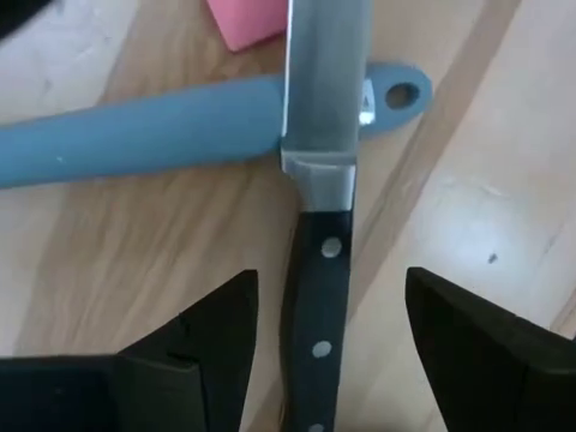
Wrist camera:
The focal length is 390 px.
### If the image were spun a whole turn in its own plane, would the black-handled knife seen at <319, 299> lie to the right or left of the blue spatula seen at <96, 137>?
Right

### Which side of the blue spatula seen at <96, 137>, left or right, should a spoon go if it must sit between the blue spatula seen at <96, 137> and the black-handled knife seen at <319, 299> in the picture?
Right

### If the picture were mirrored top-to-bottom, would the blue spatula seen at <96, 137> then sit nearer the bottom edge than the black-handled knife seen at <319, 299>?
Yes

